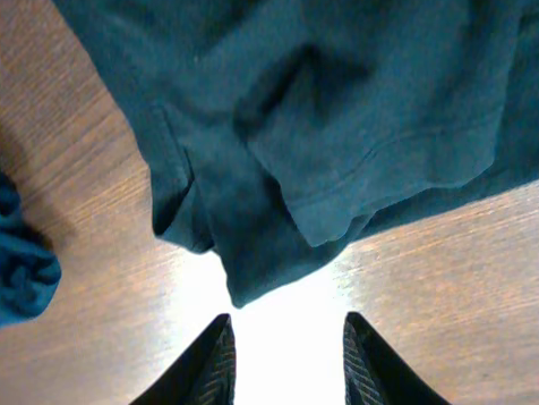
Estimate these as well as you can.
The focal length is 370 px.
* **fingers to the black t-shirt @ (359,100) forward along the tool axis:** 6.2 centimetres
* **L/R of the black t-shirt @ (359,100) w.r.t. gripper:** right
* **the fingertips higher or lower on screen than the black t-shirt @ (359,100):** lower
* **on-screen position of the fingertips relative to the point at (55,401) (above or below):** above
